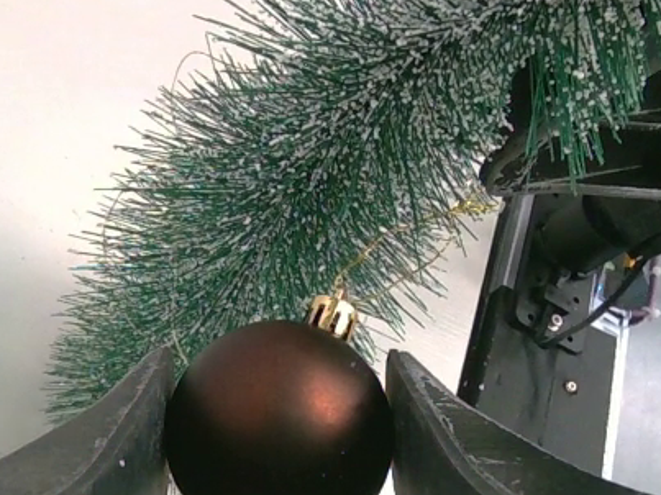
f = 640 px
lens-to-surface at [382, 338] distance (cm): 49.2
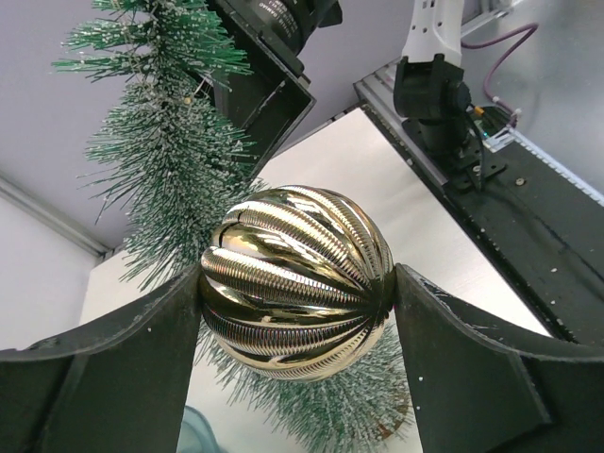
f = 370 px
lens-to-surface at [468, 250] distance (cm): 45.6
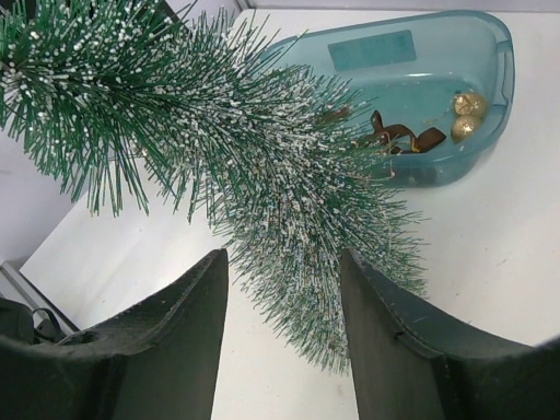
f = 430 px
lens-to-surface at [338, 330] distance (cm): 31.0
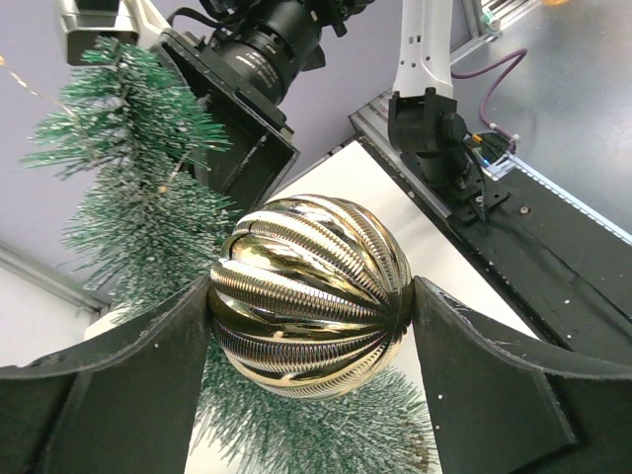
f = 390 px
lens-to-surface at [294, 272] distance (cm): 12.3
